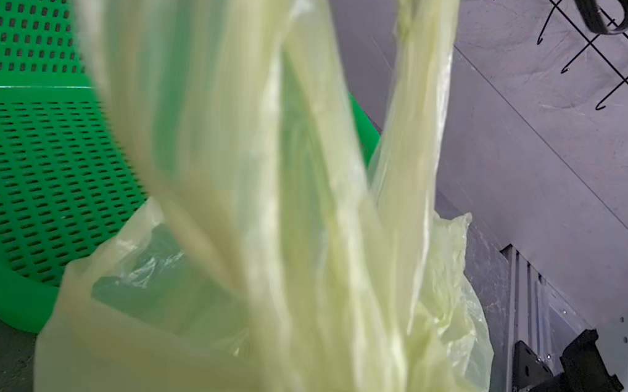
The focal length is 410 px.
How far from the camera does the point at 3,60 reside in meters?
0.375

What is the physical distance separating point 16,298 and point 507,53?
0.670 m

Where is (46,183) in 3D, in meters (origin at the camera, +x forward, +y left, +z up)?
(0.358, 0.199, 0.012)

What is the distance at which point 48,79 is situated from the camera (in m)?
0.407

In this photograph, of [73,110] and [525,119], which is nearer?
[73,110]

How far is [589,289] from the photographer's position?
0.741m

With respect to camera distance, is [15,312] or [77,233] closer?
[15,312]

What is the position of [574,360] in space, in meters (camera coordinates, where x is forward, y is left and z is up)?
(0.432, -0.288, -0.170)

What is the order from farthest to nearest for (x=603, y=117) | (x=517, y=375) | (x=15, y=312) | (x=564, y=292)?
1. (x=564, y=292)
2. (x=603, y=117)
3. (x=517, y=375)
4. (x=15, y=312)

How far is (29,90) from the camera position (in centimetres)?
40.0

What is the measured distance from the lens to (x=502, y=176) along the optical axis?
72.3 cm

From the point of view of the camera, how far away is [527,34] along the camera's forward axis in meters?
0.605

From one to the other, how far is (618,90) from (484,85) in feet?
0.697

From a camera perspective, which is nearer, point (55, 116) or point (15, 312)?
point (15, 312)

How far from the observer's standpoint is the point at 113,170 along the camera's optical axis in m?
0.400

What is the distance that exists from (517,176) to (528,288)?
19.3 centimetres

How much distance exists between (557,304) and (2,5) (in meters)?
0.871

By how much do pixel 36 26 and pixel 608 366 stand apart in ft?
1.974

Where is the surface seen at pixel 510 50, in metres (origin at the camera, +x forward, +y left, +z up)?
(0.628, -0.329, 0.228)

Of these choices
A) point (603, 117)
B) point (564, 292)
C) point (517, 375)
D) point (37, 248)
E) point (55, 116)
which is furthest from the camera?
point (564, 292)

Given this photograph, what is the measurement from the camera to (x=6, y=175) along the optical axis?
0.346 m

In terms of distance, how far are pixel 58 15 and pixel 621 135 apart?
759 millimetres

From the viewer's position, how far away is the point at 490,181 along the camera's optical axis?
2.412 ft
